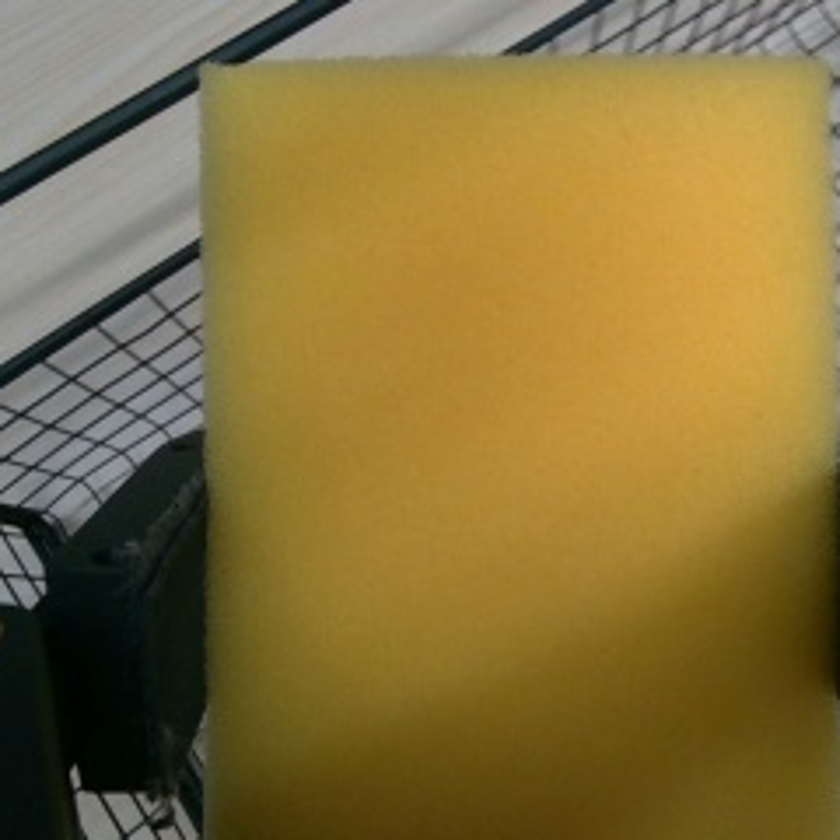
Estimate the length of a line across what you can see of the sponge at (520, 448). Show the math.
Actual span ≈ 6.3 cm
Edge pixels: (209, 450), (835, 446)
Apparent span = sqrt((835 - 209)^2 + (450 - 446)^2) = 626 px
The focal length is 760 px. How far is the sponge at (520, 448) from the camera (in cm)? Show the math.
Depth = focal length * actual span / apparent span = 760 * 6.3 / 626 = 7.6 cm
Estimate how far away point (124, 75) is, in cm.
24.8
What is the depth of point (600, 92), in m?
0.071
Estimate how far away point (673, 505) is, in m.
0.074
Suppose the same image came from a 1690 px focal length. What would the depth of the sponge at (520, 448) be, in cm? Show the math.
Depth = focal length * actual span / apparent span = 1690 * 6.3 / 626 = 17.0 cm
